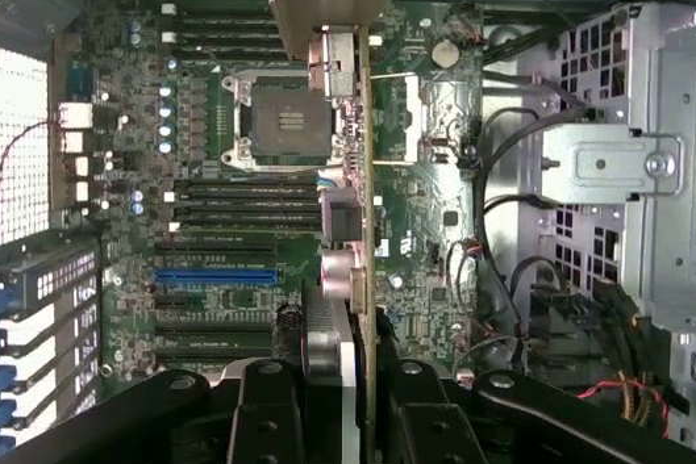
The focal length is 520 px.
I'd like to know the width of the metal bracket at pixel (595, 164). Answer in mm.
It's about 47 mm across.
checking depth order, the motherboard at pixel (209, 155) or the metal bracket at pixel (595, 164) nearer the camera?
The metal bracket is closer to the camera.
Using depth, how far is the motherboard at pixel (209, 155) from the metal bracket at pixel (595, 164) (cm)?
About 26 cm.
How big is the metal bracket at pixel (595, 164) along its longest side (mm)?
I'd put the metal bracket at pixel (595, 164) at 84 mm.
